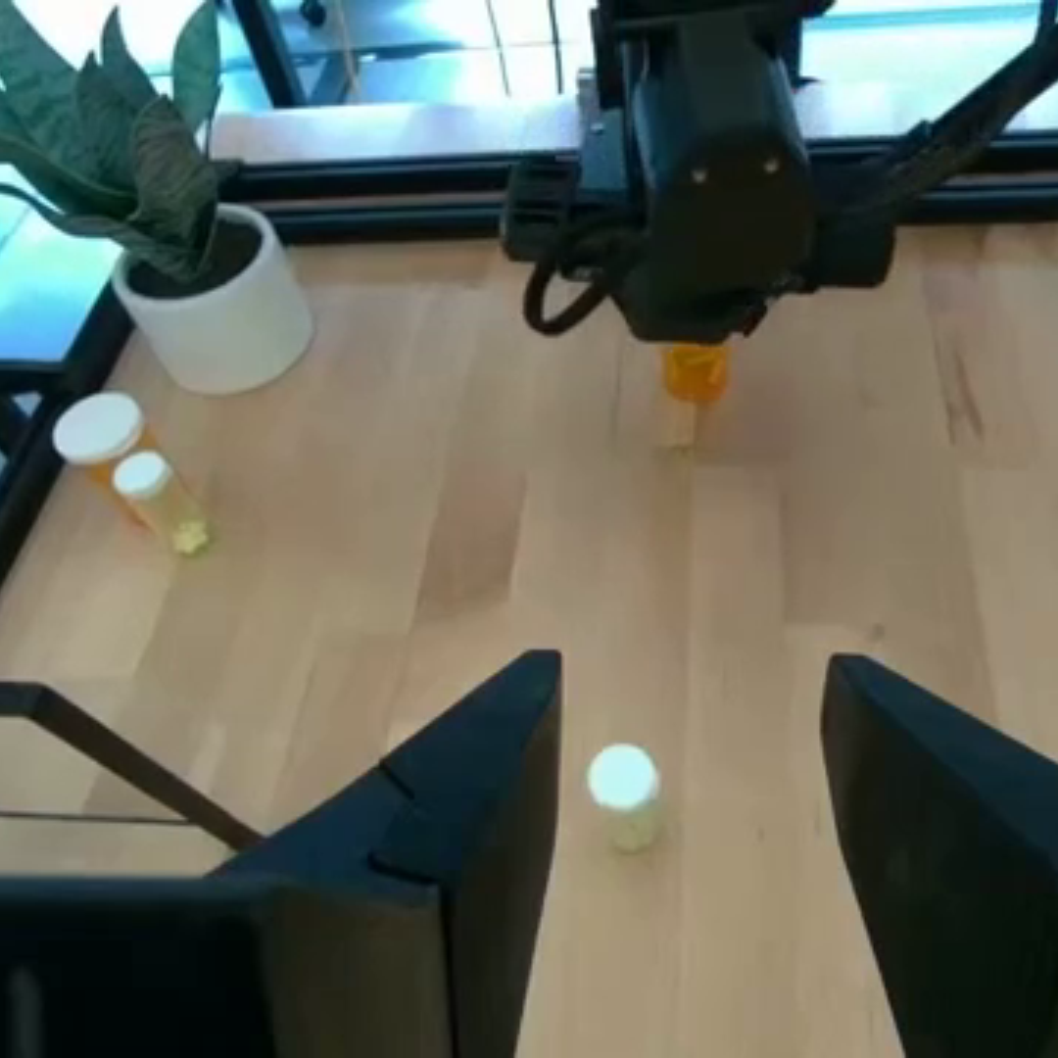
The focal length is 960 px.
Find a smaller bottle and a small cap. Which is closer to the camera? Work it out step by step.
Smaller bottle: pixel (148, 486), depth ~ 48.0 cm
Small cap: pixel (624, 780), depth ~ 36.6 cm
Comparison: 36.6 < 48.0
Closer to the camera: small cap
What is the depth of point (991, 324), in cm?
57.4
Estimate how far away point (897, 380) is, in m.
0.553
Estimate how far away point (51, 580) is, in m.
0.525
